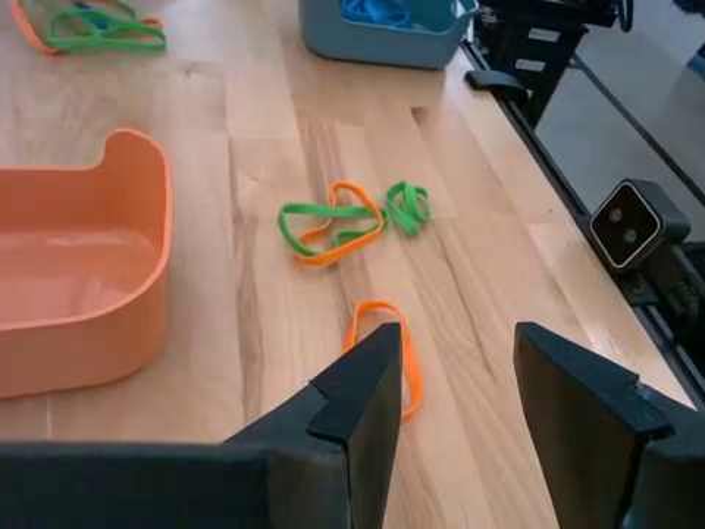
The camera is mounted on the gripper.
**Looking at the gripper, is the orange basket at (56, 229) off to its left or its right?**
Left.

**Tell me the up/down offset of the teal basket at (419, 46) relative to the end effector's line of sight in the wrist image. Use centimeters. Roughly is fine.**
10 centimetres up.

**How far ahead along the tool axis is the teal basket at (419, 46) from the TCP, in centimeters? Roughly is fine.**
Approx. 36 centimetres.

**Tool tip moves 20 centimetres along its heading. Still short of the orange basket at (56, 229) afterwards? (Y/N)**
N.

